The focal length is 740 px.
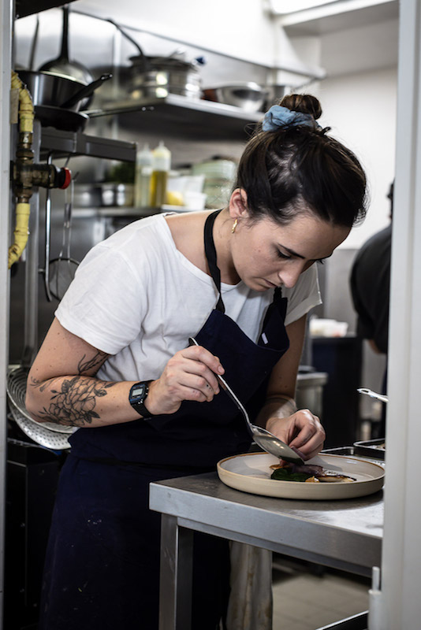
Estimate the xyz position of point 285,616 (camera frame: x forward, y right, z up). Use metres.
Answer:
(2.86, 0.29, -1.17)

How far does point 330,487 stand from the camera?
1.11m

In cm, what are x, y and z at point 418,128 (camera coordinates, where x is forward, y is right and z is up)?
(86, 24, 22)

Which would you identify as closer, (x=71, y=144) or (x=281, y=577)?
(x=71, y=144)

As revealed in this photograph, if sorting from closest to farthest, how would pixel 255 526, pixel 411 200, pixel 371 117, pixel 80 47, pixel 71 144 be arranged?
pixel 411 200 < pixel 255 526 < pixel 71 144 < pixel 80 47 < pixel 371 117

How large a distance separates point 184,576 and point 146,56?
2.68 metres

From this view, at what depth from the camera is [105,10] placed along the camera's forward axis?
3.46 m

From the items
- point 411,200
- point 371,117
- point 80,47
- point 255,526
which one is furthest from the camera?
point 371,117

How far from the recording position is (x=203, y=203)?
3.55 meters

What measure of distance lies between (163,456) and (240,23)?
3.32 m

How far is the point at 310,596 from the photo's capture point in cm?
310

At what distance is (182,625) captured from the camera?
118 cm

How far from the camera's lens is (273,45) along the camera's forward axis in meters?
4.37

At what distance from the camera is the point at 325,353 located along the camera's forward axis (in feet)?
15.5

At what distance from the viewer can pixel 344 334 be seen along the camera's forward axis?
16.4ft

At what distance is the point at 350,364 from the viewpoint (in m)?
4.84

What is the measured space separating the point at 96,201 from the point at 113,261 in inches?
80.4

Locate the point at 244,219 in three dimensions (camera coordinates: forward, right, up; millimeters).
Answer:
(1368, 62, 178)

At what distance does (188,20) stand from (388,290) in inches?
69.9

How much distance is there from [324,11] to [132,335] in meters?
3.53

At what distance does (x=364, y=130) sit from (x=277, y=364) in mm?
4253

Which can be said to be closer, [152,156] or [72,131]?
[72,131]

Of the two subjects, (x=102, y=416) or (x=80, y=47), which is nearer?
(x=102, y=416)
